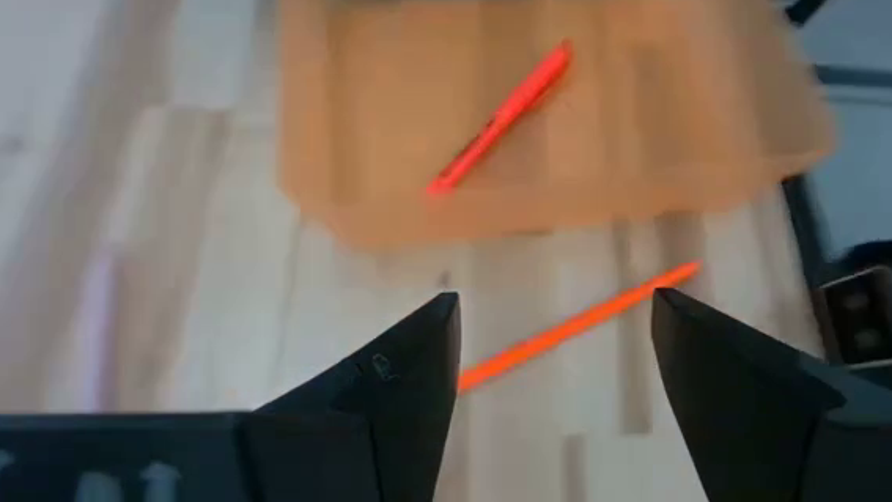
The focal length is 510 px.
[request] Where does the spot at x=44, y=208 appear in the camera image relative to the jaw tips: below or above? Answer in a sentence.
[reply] In the camera image, the spot at x=44, y=208 is above the jaw tips.
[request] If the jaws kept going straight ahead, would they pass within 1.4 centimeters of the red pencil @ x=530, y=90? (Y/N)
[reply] N
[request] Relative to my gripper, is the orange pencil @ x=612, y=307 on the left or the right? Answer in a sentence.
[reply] With the gripper as reference, the orange pencil @ x=612, y=307 sits to the right.
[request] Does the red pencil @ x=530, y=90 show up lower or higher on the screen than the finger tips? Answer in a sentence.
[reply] The red pencil @ x=530, y=90 is higher in the 2D image.
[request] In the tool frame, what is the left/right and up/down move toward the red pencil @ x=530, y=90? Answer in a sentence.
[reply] Aligning the claw with the red pencil @ x=530, y=90 in gripper coordinates takes 0.3 centimeters right and 2.6 centimeters up.
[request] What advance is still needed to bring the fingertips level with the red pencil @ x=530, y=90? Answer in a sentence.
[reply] Along the tool axis, the red pencil @ x=530, y=90 sits beyond the tool tip by 21.4 centimeters.
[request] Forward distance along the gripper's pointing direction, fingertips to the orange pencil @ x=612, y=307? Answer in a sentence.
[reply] In the pointing direction, the distance still to close between the jaws and the orange pencil @ x=612, y=307 is 13.4 centimeters.
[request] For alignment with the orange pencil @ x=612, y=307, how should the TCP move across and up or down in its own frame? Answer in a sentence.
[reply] The alignment correction needed for the orange pencil @ x=612, y=307 in the gripper's frame is 4.4 centimeters right and 7.4 centimeters down.
